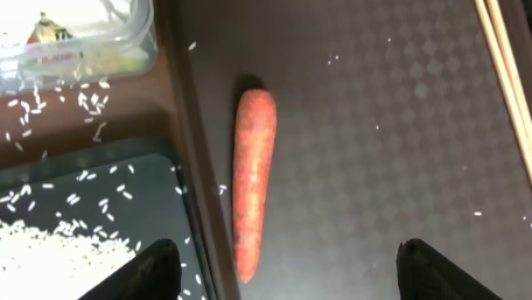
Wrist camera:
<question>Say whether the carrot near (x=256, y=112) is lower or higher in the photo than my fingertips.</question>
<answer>Higher.</answer>
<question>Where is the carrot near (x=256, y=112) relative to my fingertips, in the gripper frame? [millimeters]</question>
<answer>24mm to the left, 35mm down, 168mm forward.</answer>
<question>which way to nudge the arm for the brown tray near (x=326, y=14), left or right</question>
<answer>Right.</answer>
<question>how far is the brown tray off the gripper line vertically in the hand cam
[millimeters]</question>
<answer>17mm up.</answer>
